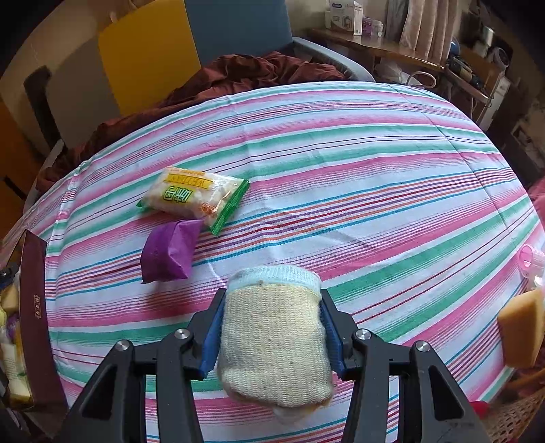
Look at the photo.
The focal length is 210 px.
What's the camera depth reading for the surface at (269, 220)? Give it in inches. Answer in JSON. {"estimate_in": 7.1}
What's the depth to the surface at (355, 124)? Give it in inches. Answer in JSON. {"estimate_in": 9.3}
Depth check: which is nearer the camera, the surface at (226, 365) or the surface at (214, 165)? Answer in JSON. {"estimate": "surface at (226, 365)"}
